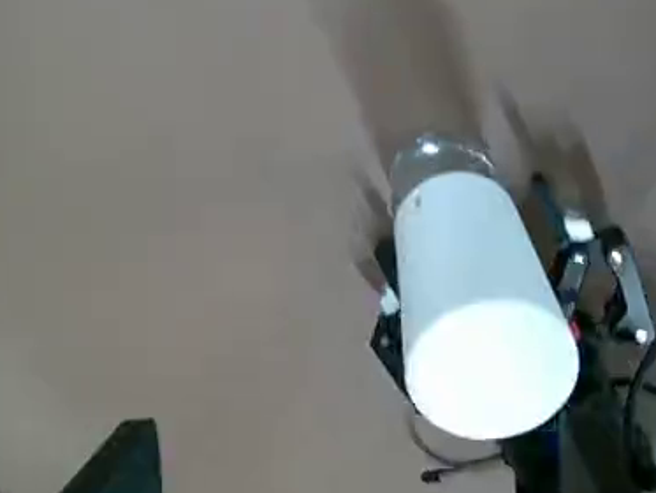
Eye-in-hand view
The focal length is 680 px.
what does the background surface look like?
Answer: plain, smooth and beige-brown
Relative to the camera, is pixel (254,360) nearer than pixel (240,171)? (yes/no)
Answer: no
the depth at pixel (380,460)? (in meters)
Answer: 0.478 m
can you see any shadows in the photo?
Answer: yes, there are dark shadows on the surface.
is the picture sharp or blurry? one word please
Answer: blurry
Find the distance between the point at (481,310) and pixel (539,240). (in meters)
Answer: 0.189 m
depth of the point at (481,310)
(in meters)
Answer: 0.220 m
